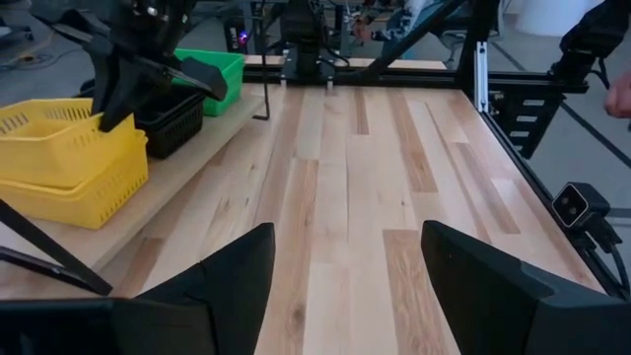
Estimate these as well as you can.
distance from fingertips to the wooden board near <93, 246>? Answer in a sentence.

The wooden board near <93, 246> lies roughly 0.319 m from the fingertips.

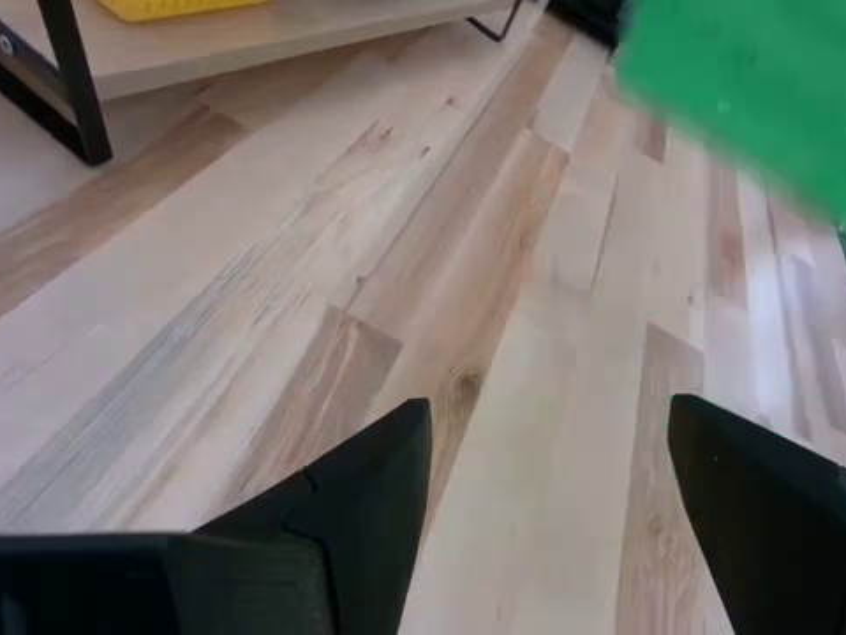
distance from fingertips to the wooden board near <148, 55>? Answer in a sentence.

The wooden board near <148, 55> lies roughly 0.258 m from the fingertips.

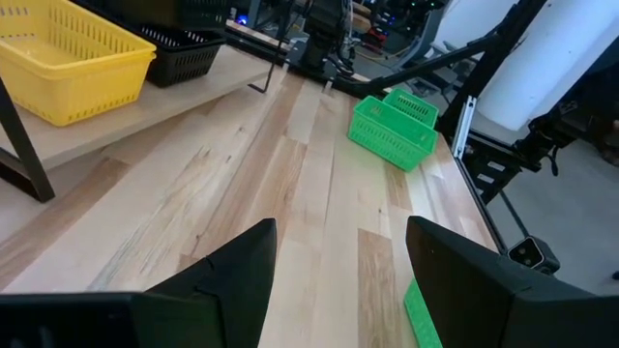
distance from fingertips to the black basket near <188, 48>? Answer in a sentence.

The black basket near <188, 48> lies roughly 0.359 m from the fingertips.

